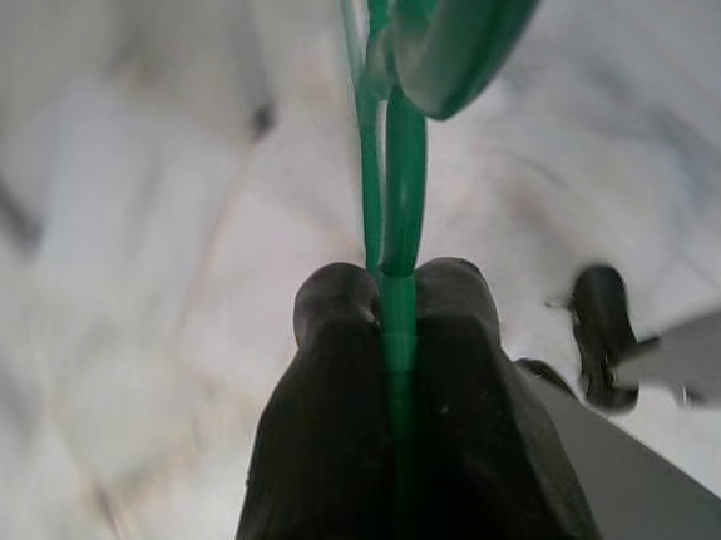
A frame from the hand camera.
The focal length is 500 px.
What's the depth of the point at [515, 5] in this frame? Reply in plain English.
The point at [515, 5] sits about 6.6cm away.
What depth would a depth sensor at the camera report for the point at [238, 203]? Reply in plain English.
Approximately 62.7cm.
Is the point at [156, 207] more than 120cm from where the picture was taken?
no
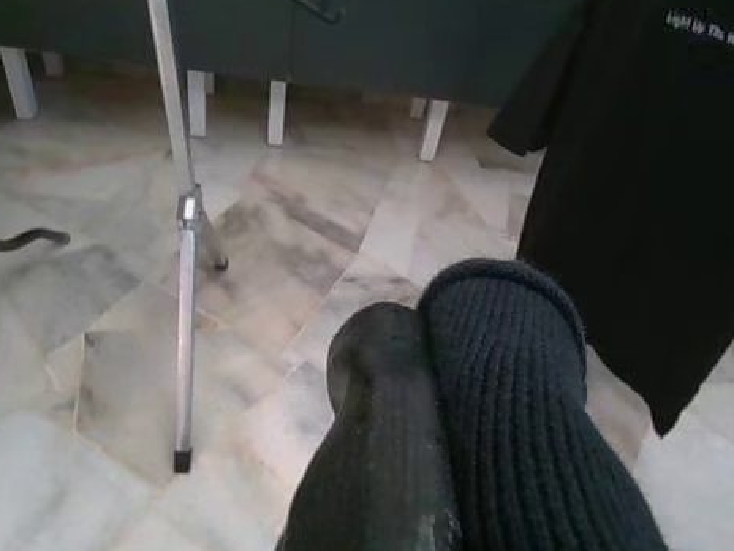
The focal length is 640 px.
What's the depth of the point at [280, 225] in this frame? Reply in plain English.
The point at [280, 225] sits about 135.8cm away.
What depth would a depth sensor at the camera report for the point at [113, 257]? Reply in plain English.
Approximately 119.6cm.
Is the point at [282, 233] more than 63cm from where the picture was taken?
yes
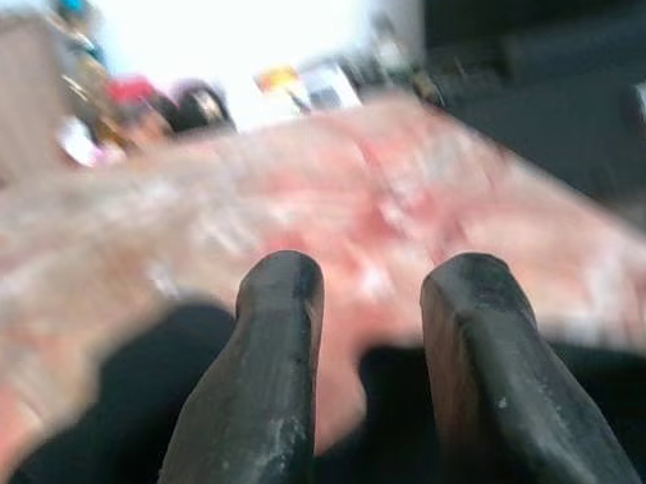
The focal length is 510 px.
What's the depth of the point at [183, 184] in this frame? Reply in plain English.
The point at [183, 184] sits about 50.0cm away.
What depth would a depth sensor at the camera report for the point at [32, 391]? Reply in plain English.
Approximately 28.1cm.
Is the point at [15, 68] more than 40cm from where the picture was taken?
yes
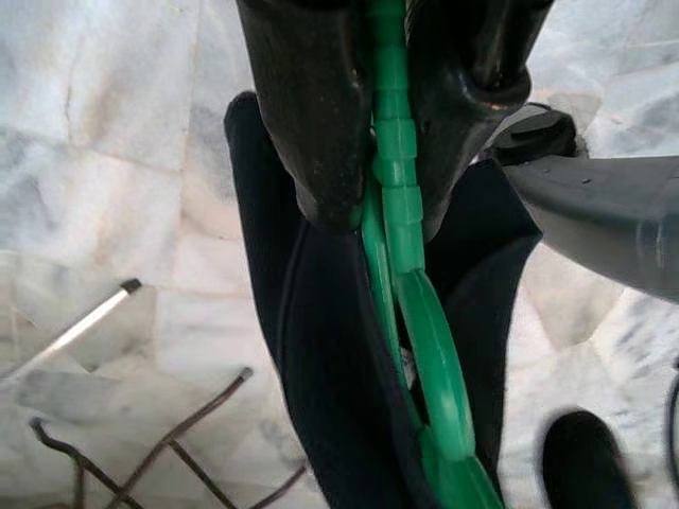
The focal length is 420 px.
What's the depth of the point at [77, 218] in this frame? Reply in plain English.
The point at [77, 218] sits about 81.6cm away.
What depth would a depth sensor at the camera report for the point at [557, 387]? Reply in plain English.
Approximately 105.4cm.
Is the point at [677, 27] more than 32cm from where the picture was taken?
yes
